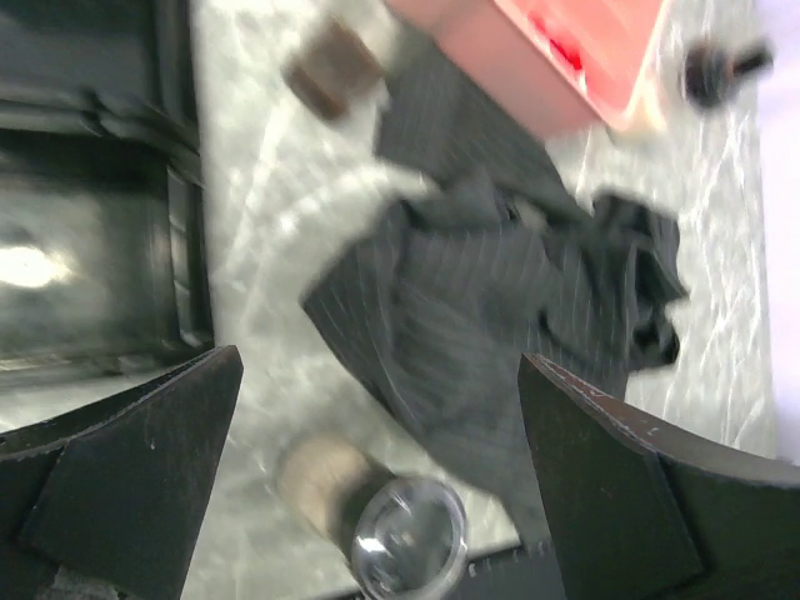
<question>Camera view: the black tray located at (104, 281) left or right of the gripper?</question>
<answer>Left</answer>
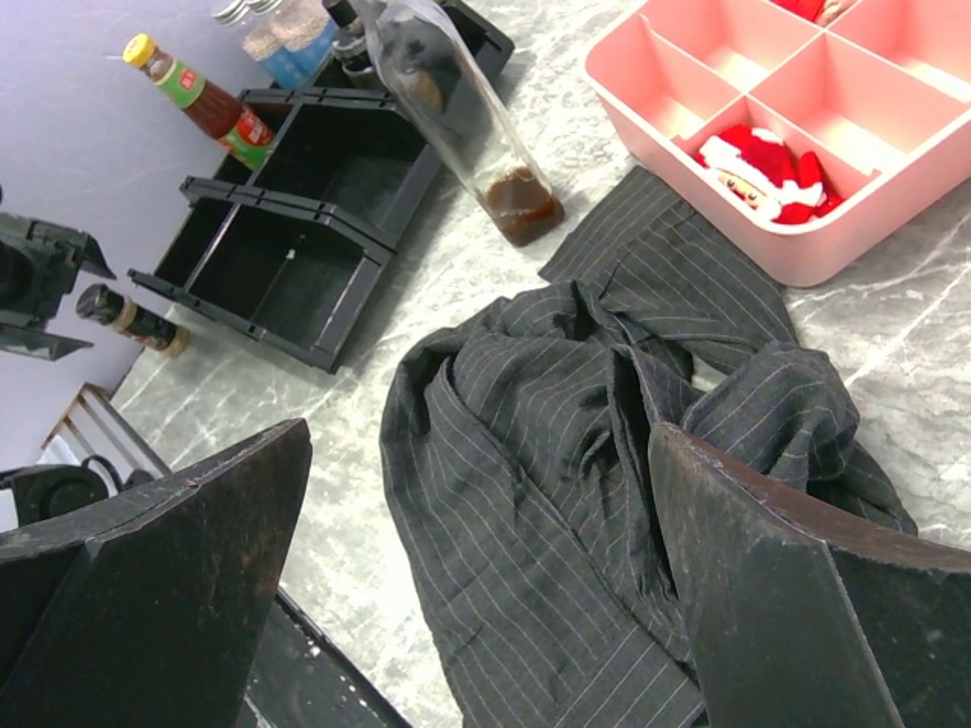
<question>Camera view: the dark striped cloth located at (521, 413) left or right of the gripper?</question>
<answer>Right</answer>
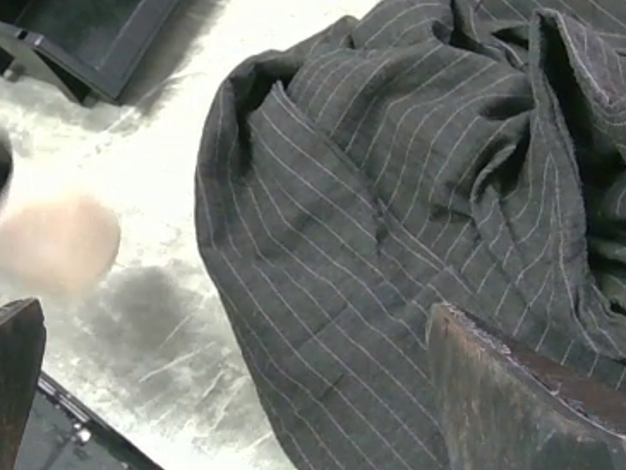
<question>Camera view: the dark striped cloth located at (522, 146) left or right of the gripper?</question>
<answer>Right</answer>
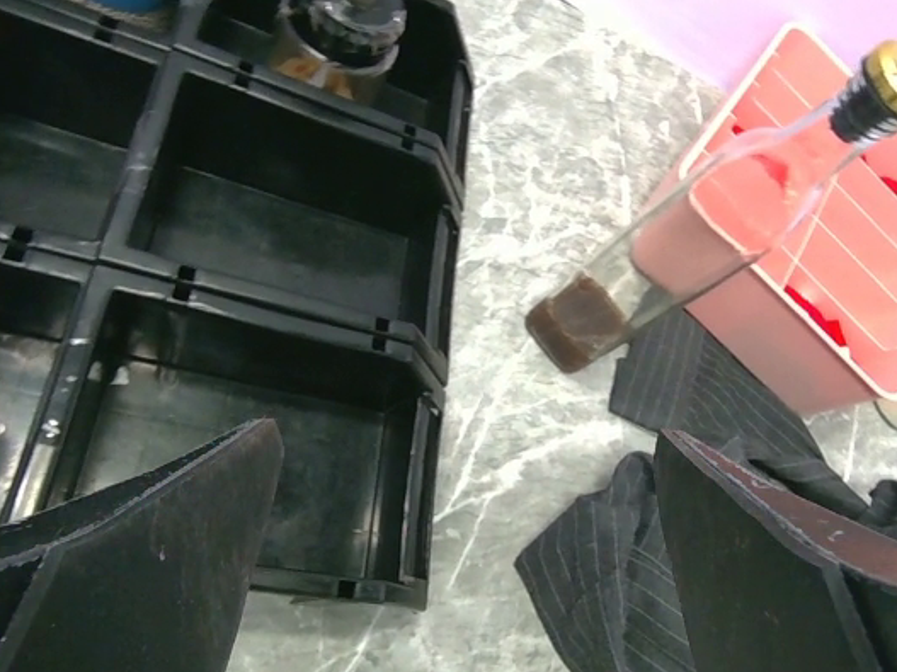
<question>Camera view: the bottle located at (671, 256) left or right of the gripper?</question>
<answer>Right</answer>
